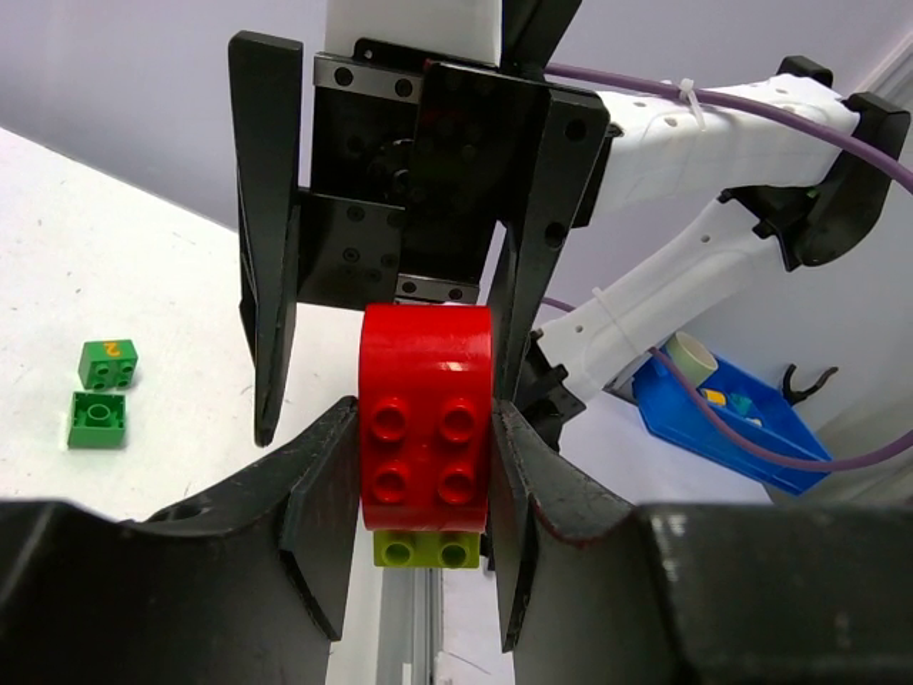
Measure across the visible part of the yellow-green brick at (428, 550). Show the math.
Physical size: about 2.9 cm
Opposite edges: (374, 550), (478, 550)
Apparent size = 478 - 374 = 104 px
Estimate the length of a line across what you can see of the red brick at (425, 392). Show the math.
Physical size: about 5.6 cm
Opposite edges: (422, 530), (427, 306)
Apparent size = sqrt((427 - 422)^2 + (530 - 306)^2) = 224 px
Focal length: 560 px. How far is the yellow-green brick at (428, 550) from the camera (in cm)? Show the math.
Depth = focal length * physical size / apparent size = 560 * 2.9 / 104 = 15.6 cm
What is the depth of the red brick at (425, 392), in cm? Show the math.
Depth = focal length * physical size / apparent size = 560 * 5.6 / 224 = 14.0 cm
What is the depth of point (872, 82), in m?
0.63
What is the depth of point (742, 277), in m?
0.43
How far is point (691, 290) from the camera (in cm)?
43.4
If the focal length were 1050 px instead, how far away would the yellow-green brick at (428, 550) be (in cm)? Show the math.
Depth = focal length * physical size / apparent size = 1050 * 2.9 / 104 = 29.3 cm
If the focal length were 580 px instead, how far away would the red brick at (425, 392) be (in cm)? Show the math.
Depth = focal length * physical size / apparent size = 580 * 5.6 / 224 = 14.5 cm
